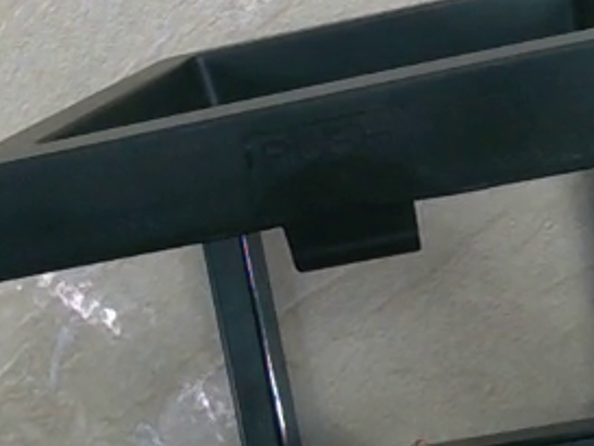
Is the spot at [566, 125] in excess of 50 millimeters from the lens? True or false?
True
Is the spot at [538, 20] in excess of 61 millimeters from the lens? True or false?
True
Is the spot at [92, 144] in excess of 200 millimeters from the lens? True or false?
False
